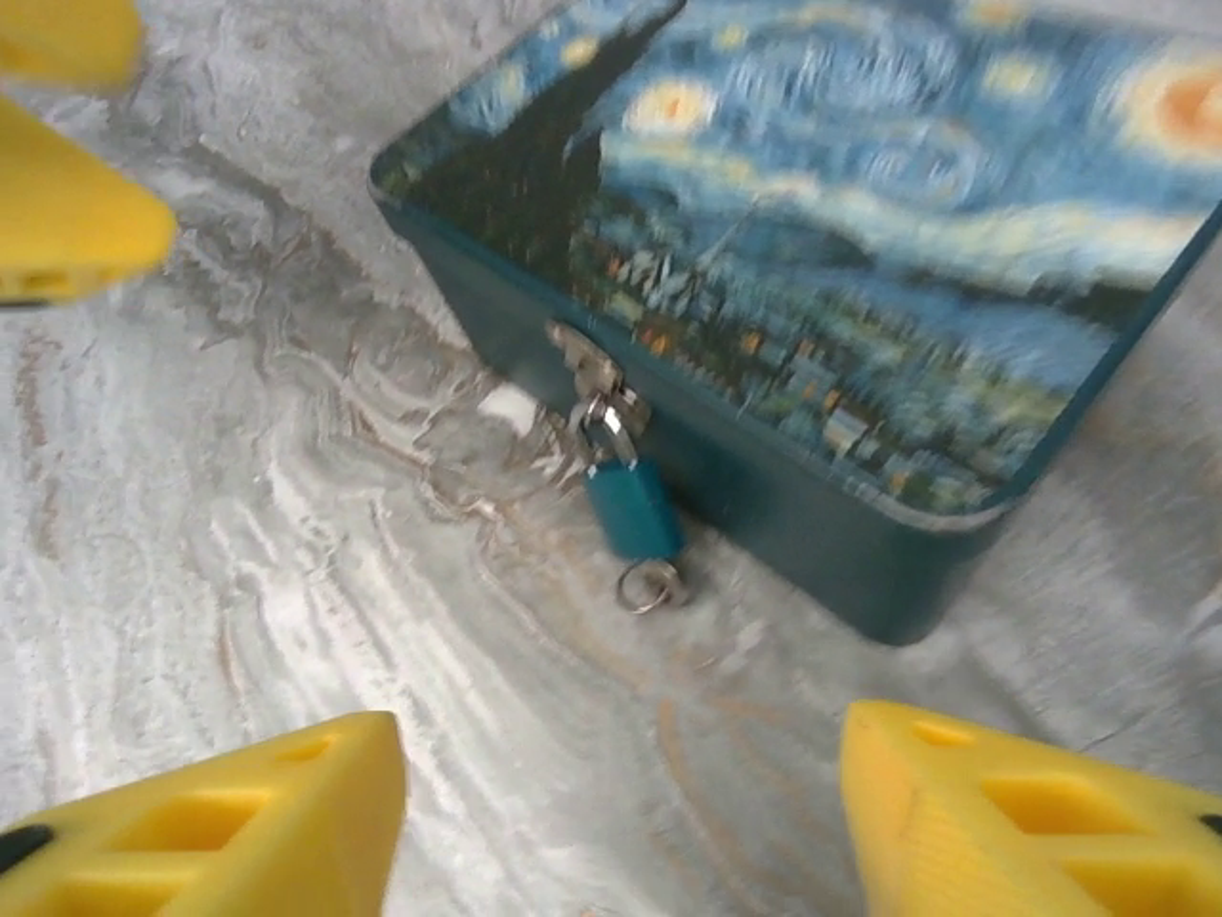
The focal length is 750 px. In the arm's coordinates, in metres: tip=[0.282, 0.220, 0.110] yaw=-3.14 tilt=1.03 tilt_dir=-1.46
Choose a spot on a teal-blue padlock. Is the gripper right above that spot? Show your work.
Teal-blue padlock: pixel (625, 488)
Where the gripper would land: (695, 833)
Offset right in the image ≈ -0.008 m
Offset up in the image ≈ 0.072 m
Image right, in the arm's axes = (cos(yaw), sin(yaw)) = (cos(-3.14), sin(-3.14)) = (-1.000, -0.002)
Image up, in the arm's axes = (-sin(yaw), cos(yaw)) = (0.002, -1.000)
Move = offset right × image right + offset up × image up = -0.008 × (-1.000, -0.002) + 0.072 × (0.002, -1.000) = (0.008, -0.072) m
New position = tip + move = (0.282, 0.220) + (0.008, -0.072) = (0.290, 0.148) m
Length of the move = √(0.008² + (-0.072)²) = 0.072 m
Lined up (within 0.02 m)? 0.072 ≥ 0.02, so no
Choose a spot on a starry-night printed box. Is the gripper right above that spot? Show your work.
Starry-night printed box: pixel (867, 239)
Where the gripper would land: (695, 833)
Offset right in the image ≈ 0.049 m
Offset up in the image ≈ 0.095 m
Image right, in the arm's axes = (cos(yaw), sin(yaw)) = (cos(-3.14), sin(-3.14)) = (-1.000, -0.002)
Image up, in the arm's axes = (-sin(yaw), cos(yaw)) = (0.002, -1.000)
Move = offset right × image right + offset up × image up = 0.049 × (-1.000, -0.002) + 0.095 × (0.002, -1.000) = (-0.049, -0.095) m
New position = tip + move = (0.282, 0.220) + (-0.049, -0.095) = (0.233, 0.125) m
Length of the move = √((-0.049)² + (-0.095)²) = 0.107 m
Lined up (within 0.02 m)? 0.107 ≥ 0.02, so no
